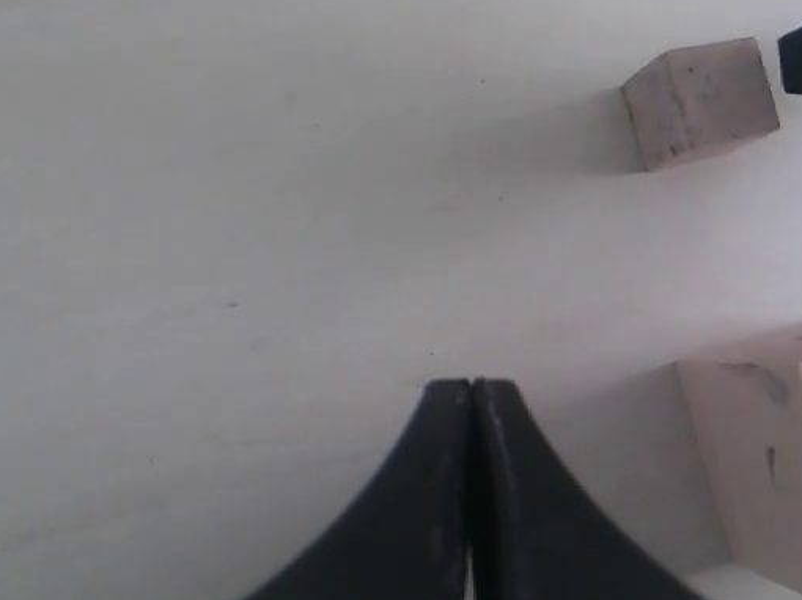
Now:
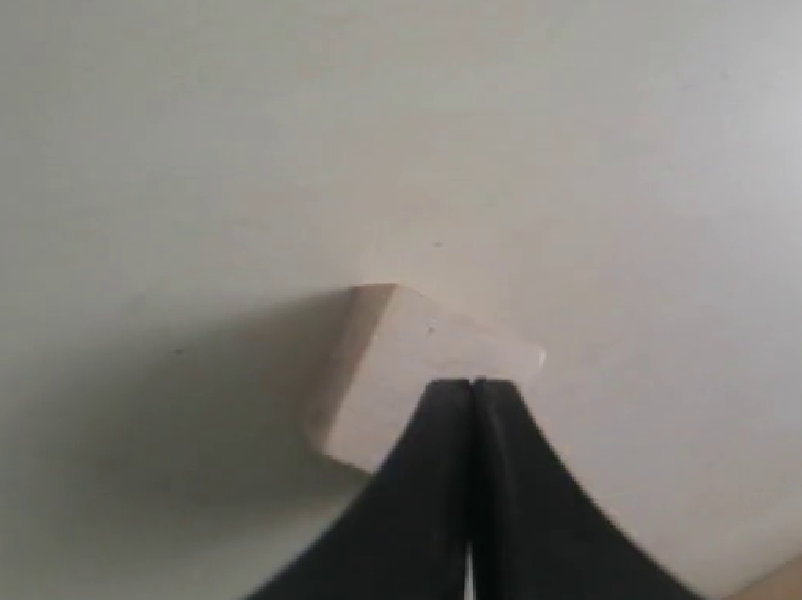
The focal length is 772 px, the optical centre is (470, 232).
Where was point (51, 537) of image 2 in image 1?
[224, 226]
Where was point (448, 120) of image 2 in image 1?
[486, 1]
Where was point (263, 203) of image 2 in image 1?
[361, 43]
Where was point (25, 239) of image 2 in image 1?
[220, 50]
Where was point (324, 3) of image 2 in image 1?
out of view
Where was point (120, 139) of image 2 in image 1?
out of view
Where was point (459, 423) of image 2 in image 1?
on the gripper
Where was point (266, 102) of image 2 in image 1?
out of view
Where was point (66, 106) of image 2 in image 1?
out of view
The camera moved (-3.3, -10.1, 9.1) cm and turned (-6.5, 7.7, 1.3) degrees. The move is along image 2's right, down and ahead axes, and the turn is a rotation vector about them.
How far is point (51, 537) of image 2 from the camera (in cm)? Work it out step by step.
Same point in image 1: (224, 226)
Lens distortion: small
Corrected for the turn = (224, 226) rotated by (6.5, -7.7, -1.3) degrees = (100, 142)
Shift in y = 142 - 537 = -395 px
Pixels from centre = 142 - 232 = -90 px
Depth = (focal length * move down - pixels from centre * move ahead) / shift = (772 * (-10.1) - (-90) * 9.1) / (-395) = (-7797.2 - (-819)) / (-395) = -6978.2 / (-395) = 17.7 cm
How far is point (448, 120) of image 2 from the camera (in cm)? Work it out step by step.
Same point in image 1: (486, 1)
Lens distortion: small
Corrected for the turn = (486, 1) rotated by (6.5, -7.7, -1.3) degrees = (374, -99)
Shift in y = -99 - 120 = -219 px
Pixels from centre = -99 - 232 = -331 px
Depth = (focal length * move down - pixels from centre * move ahead) / shift = (772 * (-10.1) - (-331) * 9.1) / (-219) = (-7797.2 - (-3012.1)) / (-219) = -4785.1 / (-219) = 21.8 cm
